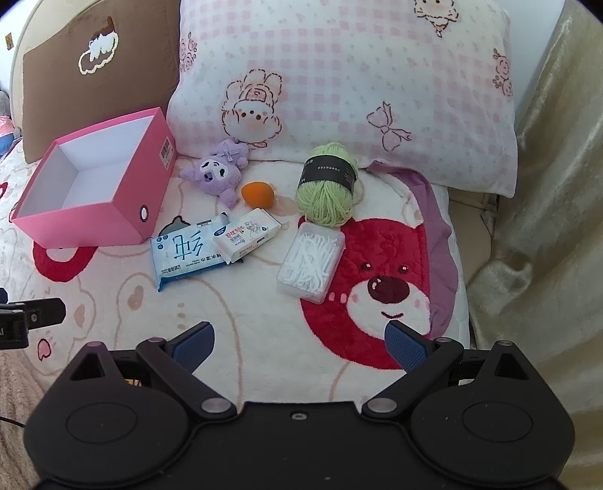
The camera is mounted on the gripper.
Prompt: Say the depth of the pink checked pillow located at (339, 87). Tell me briefly.
Response: 0.343 metres from the camera.

Prompt: What's the length of the vector from the green yarn ball located at (328, 189) to the blue wipes pack located at (187, 256)? Tell me briefly.
Response: About 0.189 metres, straight-line.

Prompt: Please identify which of the purple plush located at (219, 172) and the green yarn ball located at (328, 189) is nearest the camera. Tell me briefly.
Response: The green yarn ball, by the look of it.

Prompt: The point at (172, 104) further away than the small white packet located at (245, 236)?
Response: Yes

Prompt: Of the beige drape located at (535, 226) and the empty pink box located at (91, 222), which has the smaller depth? Answer in a sentence.
Response: It's the empty pink box.

Prompt: What distance is the orange sponge located at (257, 194) from the camera at? Tell me briefly.
Response: About 0.363 metres.

Prompt: Which of the point at (163, 141) and the point at (232, 345) is at the front, depth-wise? Answer in a sentence.
Response: The point at (232, 345) is nearer.

Prompt: Estimate how far from the lens the blue wipes pack located at (187, 256) is. Tell me briefly.
Response: Looks like 0.327 metres.

